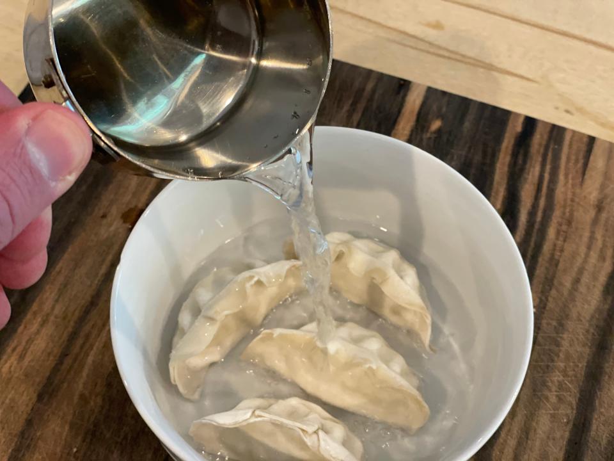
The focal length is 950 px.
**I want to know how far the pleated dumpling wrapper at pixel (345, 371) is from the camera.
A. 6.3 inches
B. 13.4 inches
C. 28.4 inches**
B

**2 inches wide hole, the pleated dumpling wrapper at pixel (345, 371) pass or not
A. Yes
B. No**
A

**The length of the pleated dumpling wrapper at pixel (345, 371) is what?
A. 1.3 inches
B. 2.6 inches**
B

